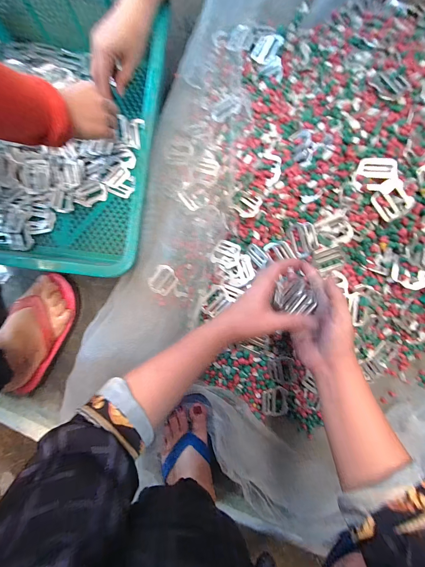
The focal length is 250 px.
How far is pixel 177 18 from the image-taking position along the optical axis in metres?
0.511

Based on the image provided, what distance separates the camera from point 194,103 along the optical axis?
1.626 feet

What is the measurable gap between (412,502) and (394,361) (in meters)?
0.313

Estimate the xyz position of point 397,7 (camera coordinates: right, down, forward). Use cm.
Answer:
(35.0, -52.3, 47.2)

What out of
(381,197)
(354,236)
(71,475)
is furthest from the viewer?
(354,236)

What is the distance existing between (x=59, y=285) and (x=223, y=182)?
35.8 cm

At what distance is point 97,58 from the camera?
387 millimetres

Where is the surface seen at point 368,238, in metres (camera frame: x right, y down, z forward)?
(0.255, -0.073, 0.407)

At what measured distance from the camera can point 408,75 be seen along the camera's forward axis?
0.392 m

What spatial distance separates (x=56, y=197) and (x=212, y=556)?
22.66 inches

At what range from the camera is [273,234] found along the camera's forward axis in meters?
0.448

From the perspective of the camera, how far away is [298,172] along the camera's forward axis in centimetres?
41.1

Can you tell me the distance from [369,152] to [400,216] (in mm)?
109

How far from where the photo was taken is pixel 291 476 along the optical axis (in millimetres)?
445

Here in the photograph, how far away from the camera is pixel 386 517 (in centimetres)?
23.2

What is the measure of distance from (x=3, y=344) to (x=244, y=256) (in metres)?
0.433

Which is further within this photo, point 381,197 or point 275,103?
point 275,103

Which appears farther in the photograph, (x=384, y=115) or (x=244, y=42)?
(x=244, y=42)

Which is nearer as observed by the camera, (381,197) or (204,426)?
(381,197)

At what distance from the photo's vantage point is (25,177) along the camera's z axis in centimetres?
48.5

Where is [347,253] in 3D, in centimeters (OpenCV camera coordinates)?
(23.0, -5.2, 42.5)

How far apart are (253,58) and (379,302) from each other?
0.516 meters

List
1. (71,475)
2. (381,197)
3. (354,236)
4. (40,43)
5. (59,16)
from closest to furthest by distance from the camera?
(71,475), (381,197), (354,236), (59,16), (40,43)
